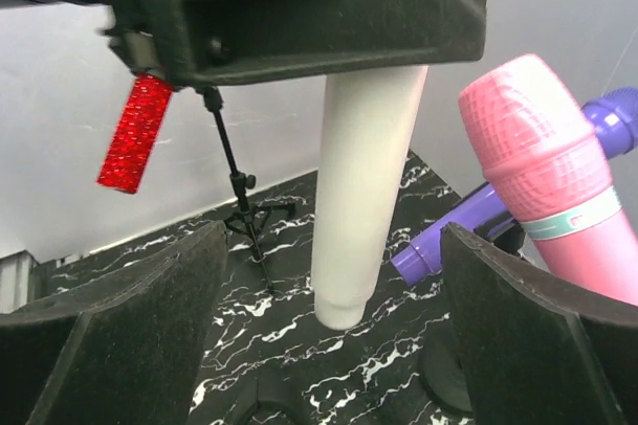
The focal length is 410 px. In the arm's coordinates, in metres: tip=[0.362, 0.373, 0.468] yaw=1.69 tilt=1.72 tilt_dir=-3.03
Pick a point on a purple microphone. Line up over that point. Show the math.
Purple microphone: at (624, 115)
Spot straight below the gripper: (331, 232)
Gap right in the picture ≈ 0.213 m
Gap up in the picture ≈ 0.157 m
Picture right, in the arm's axes = (cos(yaw), sin(yaw)) = (cos(1.69), sin(1.69)) = (-0.119, 0.993)
Picture up, in the arm's axes = (-sin(yaw), cos(yaw)) = (-0.993, -0.119)
Move = gap right × picture right + gap up × picture up = 0.213 × (-0.119, 0.993) + 0.157 × (-0.993, -0.119) = (-0.181, 0.193) m
Target = tip + move = (0.362, 0.373) + (-0.181, 0.193) = (0.181, 0.566) m
Distance to move = √((-0.181)² + 0.193²) = 0.265 m
Lined up before moving (within 0.02 m)? 0.265 ≥ 0.02, so no
